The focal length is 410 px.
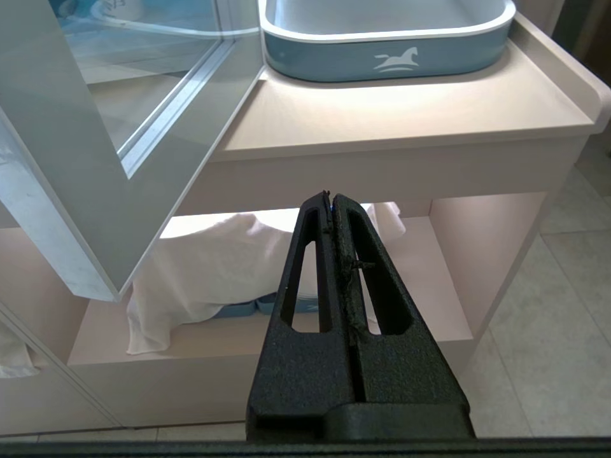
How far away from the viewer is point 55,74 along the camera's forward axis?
217mm

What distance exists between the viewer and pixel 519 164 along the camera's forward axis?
492mm

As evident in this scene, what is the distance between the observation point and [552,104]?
478mm

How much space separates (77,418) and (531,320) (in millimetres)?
1313

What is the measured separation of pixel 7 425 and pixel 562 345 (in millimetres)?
1532

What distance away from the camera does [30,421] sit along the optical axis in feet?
3.315

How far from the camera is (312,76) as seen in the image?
0.536 m

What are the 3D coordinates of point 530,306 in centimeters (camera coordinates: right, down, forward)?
(71.0, 24.5, 131.0)

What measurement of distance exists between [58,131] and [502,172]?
0.465 meters

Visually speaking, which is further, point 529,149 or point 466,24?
point 466,24

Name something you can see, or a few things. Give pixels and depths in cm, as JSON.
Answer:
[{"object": "blue-grey tray", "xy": [384, 38], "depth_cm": 49.9}, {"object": "open door", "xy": [48, 159], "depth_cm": 21.7}]

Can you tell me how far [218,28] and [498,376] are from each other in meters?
1.153

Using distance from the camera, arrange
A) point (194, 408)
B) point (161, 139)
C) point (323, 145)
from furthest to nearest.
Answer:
point (194, 408)
point (323, 145)
point (161, 139)

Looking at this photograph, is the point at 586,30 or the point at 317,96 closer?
the point at 317,96

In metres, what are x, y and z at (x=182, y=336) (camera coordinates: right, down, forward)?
(-0.252, 0.220, 0.839)

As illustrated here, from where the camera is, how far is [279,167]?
470 millimetres

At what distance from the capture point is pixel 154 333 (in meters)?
0.817

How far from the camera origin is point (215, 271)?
75.9 cm
